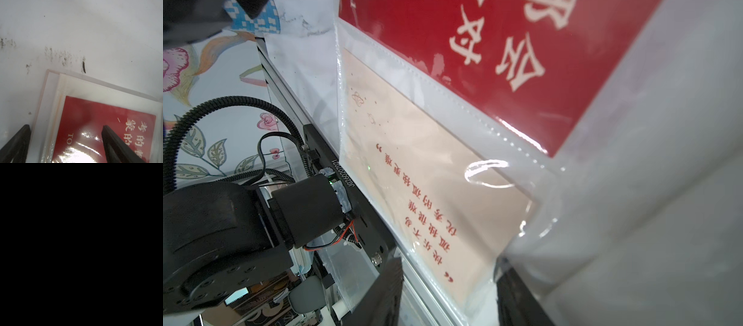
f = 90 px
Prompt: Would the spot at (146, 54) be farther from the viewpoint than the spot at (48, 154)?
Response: Yep

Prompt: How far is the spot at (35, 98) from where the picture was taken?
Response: 9 cm

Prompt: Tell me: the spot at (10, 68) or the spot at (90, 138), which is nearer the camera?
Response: The spot at (10, 68)

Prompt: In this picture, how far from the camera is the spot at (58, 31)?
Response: 11 cm

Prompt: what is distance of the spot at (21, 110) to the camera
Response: 9 cm

